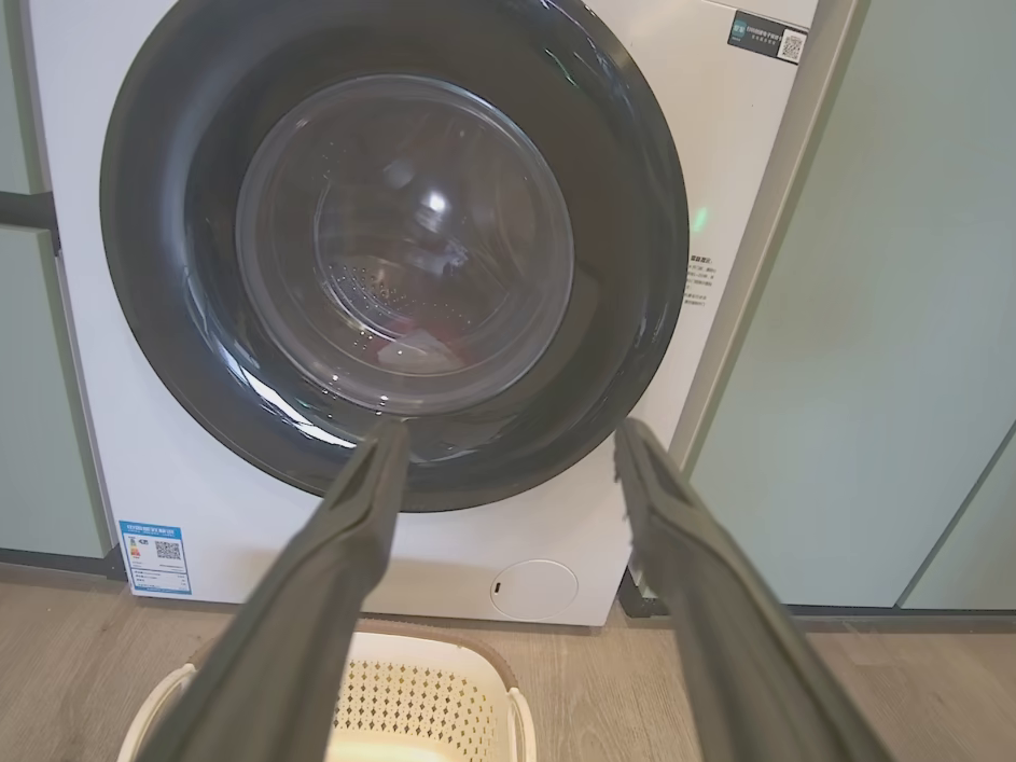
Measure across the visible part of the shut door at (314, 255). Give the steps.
Physical span ≈ 48.9 cm
Edge pixels: (107, 255), (687, 255)
Span in the image = 687 - 107 = 580 px
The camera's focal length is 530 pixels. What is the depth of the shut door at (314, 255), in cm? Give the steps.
Depth = focal length · physical span / span in the image = 530 · 48.9 / 580 = 44.7 cm
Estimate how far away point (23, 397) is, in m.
0.51
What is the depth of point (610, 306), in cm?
48.5
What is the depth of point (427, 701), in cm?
54.1
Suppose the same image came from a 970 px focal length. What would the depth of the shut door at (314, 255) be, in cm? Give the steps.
Depth = focal length · physical span / span in the image = 970 · 48.9 / 580 = 81.8 cm
